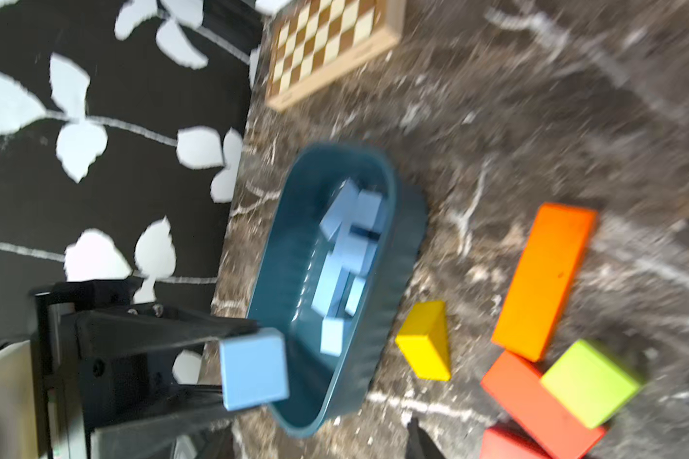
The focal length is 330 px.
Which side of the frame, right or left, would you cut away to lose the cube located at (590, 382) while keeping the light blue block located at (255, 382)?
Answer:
Right
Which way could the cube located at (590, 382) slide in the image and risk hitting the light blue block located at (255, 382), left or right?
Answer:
Left
